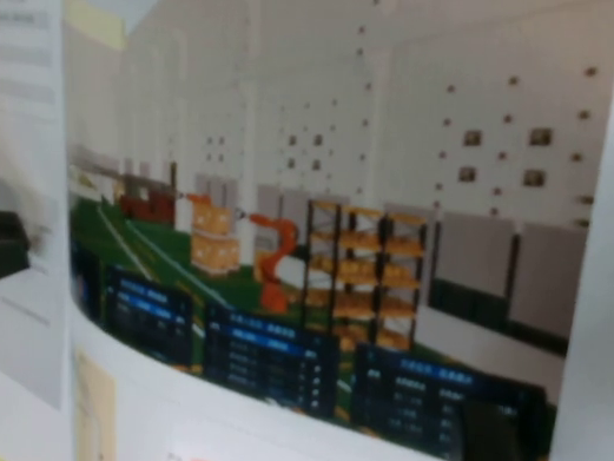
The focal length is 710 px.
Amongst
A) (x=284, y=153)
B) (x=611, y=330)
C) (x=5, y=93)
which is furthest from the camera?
(x=5, y=93)

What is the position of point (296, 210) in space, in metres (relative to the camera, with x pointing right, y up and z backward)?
(-0.002, 0.004, -0.133)

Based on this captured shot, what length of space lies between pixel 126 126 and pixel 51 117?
88 mm

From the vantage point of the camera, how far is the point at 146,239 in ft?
0.519

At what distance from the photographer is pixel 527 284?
0.113m

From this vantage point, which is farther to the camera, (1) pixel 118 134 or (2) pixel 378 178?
(1) pixel 118 134

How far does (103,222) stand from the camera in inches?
6.63

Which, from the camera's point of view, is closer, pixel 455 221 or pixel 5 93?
pixel 455 221

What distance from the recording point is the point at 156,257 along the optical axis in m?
0.157

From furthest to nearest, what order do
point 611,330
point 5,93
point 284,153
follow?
point 5,93, point 284,153, point 611,330

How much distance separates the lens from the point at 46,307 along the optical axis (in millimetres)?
258

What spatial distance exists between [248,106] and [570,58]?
6.0cm

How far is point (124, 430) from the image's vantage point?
0.572 ft

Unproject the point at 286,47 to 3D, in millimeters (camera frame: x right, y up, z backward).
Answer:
(-4, 33, -132)

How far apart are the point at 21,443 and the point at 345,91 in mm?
232

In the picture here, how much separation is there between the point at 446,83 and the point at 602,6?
0.025 metres

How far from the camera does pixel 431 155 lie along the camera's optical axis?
0.118m

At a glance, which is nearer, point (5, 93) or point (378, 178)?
point (378, 178)

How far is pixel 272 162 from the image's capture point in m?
0.135

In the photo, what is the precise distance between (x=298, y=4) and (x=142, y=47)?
0.142 feet

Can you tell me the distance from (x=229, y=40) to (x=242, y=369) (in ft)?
0.215

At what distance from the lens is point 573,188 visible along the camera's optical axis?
4.23 inches

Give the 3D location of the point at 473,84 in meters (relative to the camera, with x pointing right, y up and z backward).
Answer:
(0.026, 0.023, -0.113)
